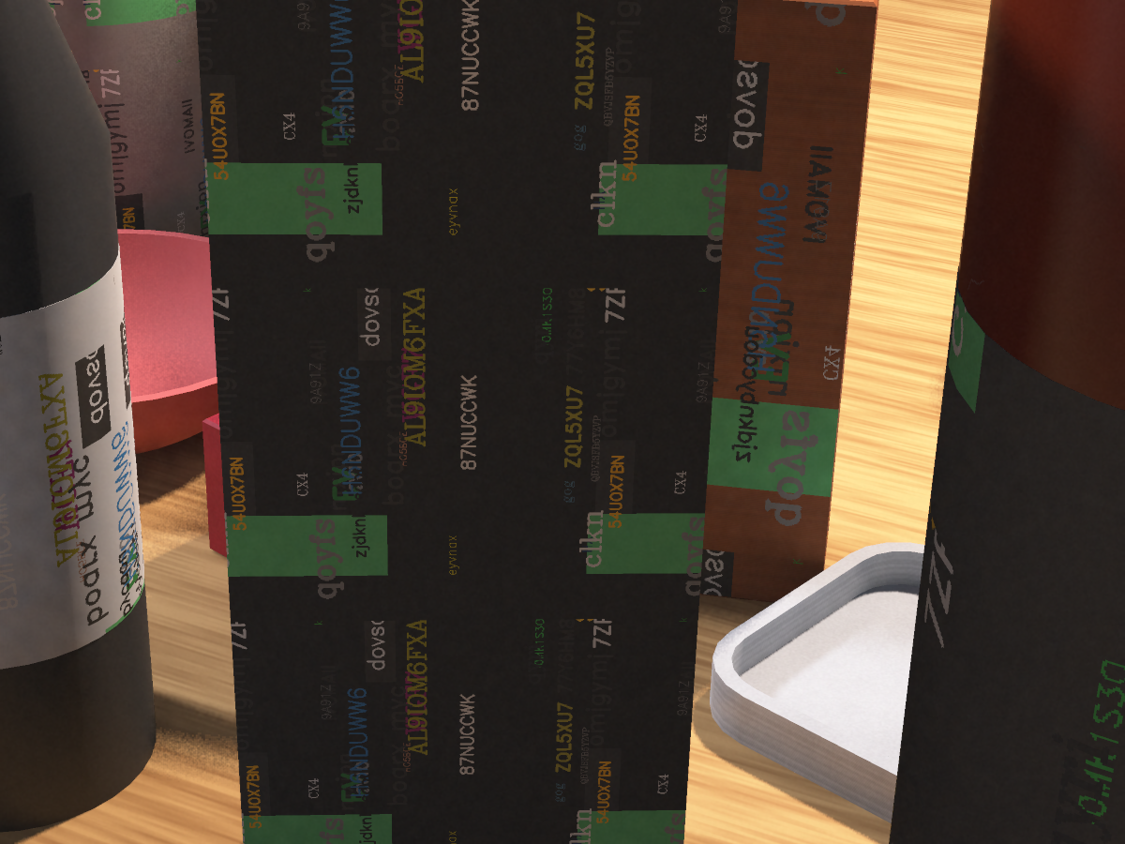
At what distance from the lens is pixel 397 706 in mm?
350

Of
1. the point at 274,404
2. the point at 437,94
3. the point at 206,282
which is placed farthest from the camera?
the point at 206,282

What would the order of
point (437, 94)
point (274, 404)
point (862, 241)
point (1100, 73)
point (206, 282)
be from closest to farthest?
point (1100, 73) → point (437, 94) → point (274, 404) → point (206, 282) → point (862, 241)

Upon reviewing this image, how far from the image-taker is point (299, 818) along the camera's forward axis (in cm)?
36.0

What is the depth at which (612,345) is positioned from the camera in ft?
1.06

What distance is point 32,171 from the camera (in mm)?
391

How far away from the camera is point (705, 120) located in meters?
0.31

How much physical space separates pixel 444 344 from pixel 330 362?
0.02m

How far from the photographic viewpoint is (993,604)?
12.61 inches

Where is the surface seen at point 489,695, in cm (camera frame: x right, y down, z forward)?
(-1.2, 4.3, 35.0)

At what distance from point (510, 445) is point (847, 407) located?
306 mm

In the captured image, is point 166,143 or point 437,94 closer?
point 437,94

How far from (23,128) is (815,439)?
20.2 centimetres

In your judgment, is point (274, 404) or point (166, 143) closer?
point (274, 404)

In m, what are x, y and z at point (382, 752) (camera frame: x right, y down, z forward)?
(-0.029, 0.053, 0.354)

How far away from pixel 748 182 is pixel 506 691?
17.0 centimetres

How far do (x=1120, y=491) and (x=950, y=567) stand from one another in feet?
0.13

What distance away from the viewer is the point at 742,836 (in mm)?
454

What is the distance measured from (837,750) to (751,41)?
0.15 meters

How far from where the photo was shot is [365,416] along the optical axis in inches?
12.80

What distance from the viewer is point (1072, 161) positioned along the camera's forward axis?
0.28m

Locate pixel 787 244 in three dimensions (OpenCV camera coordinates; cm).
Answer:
(5.0, -3.9, 48.7)
